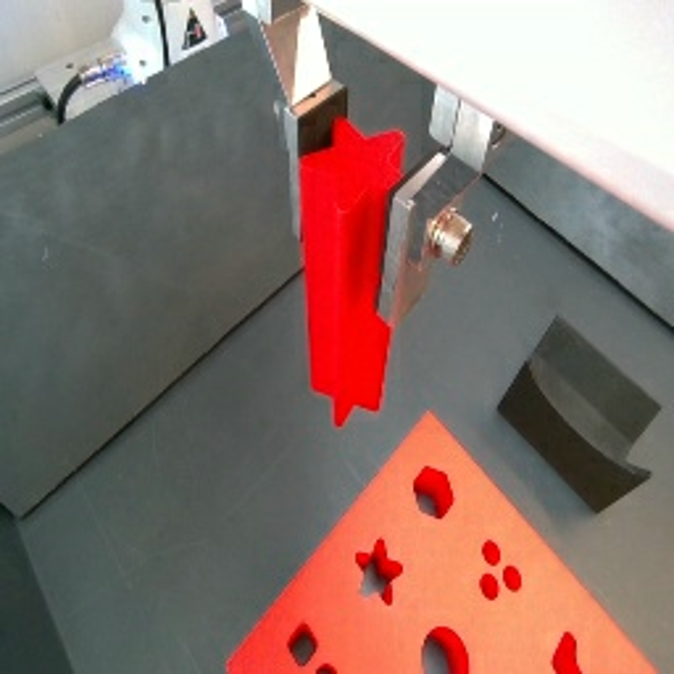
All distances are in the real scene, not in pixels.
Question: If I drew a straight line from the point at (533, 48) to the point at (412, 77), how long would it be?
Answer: Roughly 55.1cm in a straight line.

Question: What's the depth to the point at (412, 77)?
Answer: 56.0cm from the camera.

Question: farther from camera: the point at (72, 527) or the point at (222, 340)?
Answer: I'd go with the point at (222, 340).

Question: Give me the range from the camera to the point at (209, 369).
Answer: 44.8cm from the camera.

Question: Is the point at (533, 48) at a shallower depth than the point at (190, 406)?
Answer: yep

